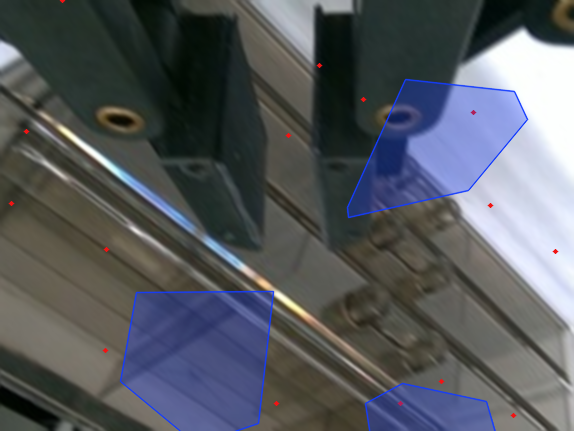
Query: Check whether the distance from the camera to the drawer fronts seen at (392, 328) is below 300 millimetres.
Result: Yes.
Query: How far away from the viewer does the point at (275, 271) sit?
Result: Roughly 143 millimetres.
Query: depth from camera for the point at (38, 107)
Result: Roughly 121 millimetres.
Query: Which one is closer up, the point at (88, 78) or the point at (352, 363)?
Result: The point at (88, 78).
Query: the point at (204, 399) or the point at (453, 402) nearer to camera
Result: The point at (453, 402).
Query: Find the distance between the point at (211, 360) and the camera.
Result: Roughly 245 millimetres.
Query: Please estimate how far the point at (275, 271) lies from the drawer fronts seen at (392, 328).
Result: Roughly 40 millimetres.
